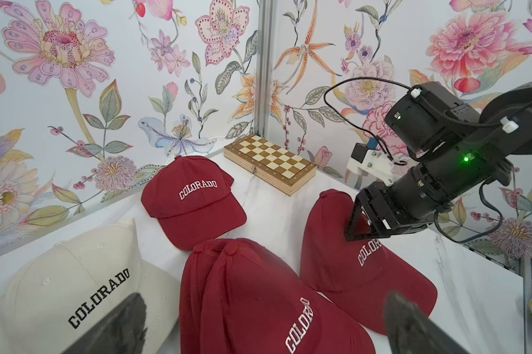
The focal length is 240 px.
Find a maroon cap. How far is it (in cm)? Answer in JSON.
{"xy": [356, 272], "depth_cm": 36.3}
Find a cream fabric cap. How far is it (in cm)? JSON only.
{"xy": [78, 281], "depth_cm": 30.5}
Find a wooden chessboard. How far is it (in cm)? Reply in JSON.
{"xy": [277, 165], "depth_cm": 63.4}
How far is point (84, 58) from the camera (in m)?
0.450
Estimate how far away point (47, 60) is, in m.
0.414
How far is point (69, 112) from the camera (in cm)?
46.4
